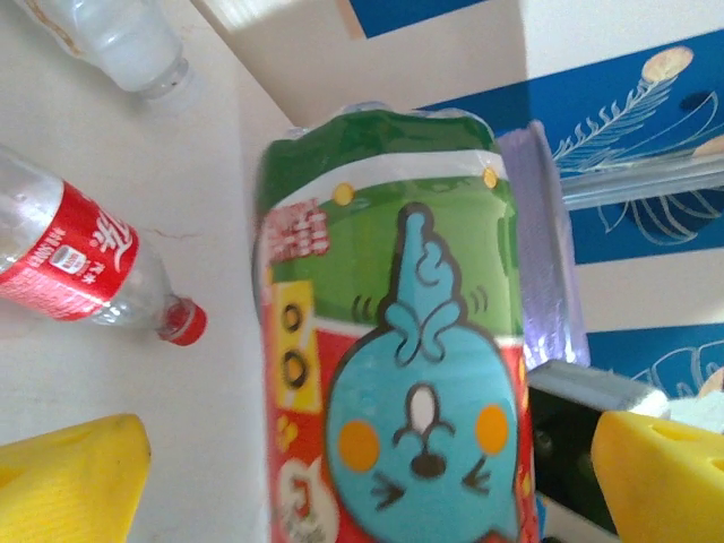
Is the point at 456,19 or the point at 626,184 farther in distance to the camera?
the point at 626,184

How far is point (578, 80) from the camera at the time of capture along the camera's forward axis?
1.724 feet

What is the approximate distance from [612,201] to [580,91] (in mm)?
253

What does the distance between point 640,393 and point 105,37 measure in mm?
311

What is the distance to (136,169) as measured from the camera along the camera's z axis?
319 millimetres

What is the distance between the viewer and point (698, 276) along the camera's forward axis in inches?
25.53

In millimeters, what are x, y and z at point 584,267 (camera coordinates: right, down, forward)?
(358, -5, 714)

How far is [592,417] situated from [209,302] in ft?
1.027

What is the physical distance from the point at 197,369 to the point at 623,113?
597mm

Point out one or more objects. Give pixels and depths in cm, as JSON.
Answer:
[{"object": "whitish bottle", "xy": [125, 40], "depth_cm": 25.9}, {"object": "red cap", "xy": [184, 322], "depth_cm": 28.8}]

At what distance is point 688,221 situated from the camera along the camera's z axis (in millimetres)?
675

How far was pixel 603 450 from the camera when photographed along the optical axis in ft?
0.295

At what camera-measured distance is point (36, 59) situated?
26.0 centimetres

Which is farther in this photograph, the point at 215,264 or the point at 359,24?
the point at 359,24

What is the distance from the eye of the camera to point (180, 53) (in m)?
0.293

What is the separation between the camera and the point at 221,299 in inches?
15.31

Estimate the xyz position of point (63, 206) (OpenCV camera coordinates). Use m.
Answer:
(-0.135, -0.029, 0.199)

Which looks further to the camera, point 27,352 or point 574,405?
point 27,352
